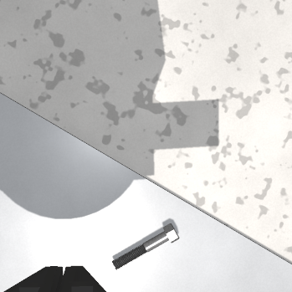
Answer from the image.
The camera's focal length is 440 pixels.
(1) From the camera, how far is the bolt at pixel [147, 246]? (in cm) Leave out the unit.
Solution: 21.0
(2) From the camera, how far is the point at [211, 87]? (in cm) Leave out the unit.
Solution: 21.4
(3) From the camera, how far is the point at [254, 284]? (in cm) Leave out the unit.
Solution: 22.4
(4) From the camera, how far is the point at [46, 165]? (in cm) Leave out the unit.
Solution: 20.7
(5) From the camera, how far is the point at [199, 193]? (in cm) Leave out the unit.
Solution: 21.9
